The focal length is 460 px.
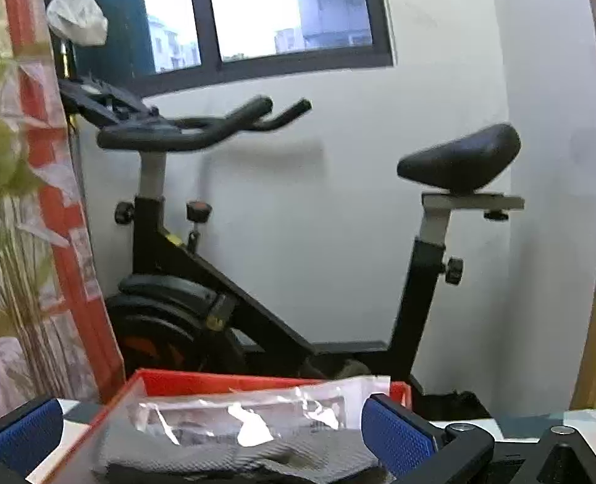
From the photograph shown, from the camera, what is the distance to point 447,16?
0.980 meters

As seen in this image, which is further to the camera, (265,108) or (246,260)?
(246,260)

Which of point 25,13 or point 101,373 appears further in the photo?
point 101,373

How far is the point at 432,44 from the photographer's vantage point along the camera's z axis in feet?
3.310

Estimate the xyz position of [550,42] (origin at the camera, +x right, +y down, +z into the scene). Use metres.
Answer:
(0.456, -0.352, 0.667)

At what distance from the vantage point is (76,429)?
0.572m

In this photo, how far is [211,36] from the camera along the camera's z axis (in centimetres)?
122.0

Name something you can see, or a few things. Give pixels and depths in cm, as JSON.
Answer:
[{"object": "red box", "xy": [209, 383], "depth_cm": 48.0}]

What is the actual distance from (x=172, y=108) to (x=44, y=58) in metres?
0.481

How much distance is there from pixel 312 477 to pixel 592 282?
1.666 ft

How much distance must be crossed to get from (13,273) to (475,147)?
0.783 meters

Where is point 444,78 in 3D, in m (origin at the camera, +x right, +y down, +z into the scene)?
(0.364, -0.395, 1.026)

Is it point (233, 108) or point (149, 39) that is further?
point (149, 39)

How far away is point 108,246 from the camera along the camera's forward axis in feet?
4.126

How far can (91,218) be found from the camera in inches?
48.83

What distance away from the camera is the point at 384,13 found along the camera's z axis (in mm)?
1103

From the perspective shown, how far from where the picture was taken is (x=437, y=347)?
121.1 cm

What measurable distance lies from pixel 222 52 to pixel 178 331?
0.801 metres
